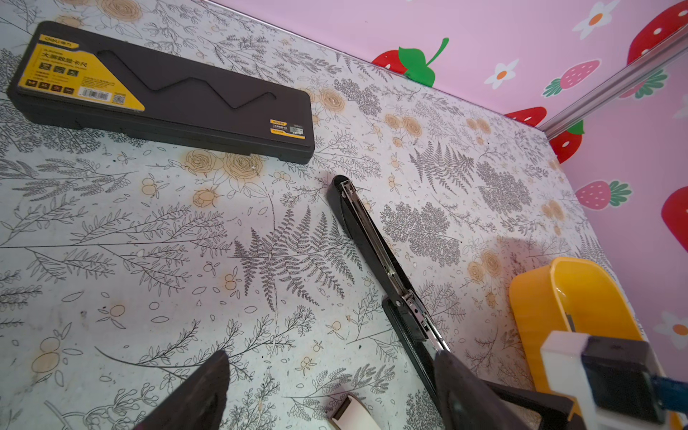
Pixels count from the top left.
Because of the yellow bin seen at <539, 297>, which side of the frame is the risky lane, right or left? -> Right
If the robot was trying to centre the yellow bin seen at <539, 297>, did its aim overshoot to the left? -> Yes
